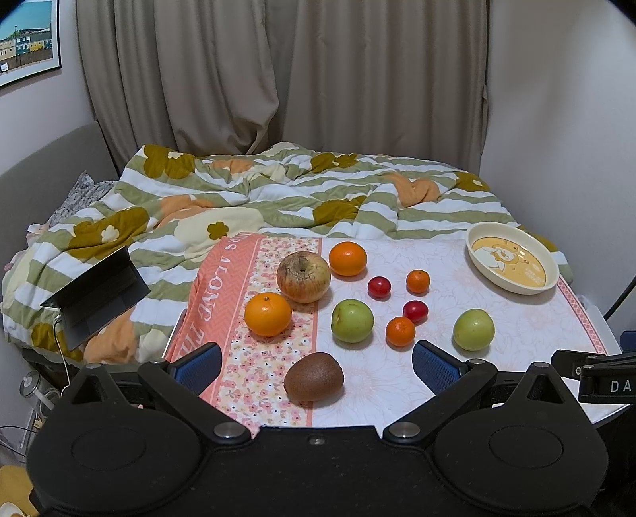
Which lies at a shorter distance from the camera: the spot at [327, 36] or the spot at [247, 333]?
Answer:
The spot at [247, 333] is closest.
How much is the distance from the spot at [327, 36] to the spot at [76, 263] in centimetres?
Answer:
I'd say 143.0 cm.
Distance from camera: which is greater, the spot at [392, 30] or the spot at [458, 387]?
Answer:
The farther one is the spot at [392, 30].
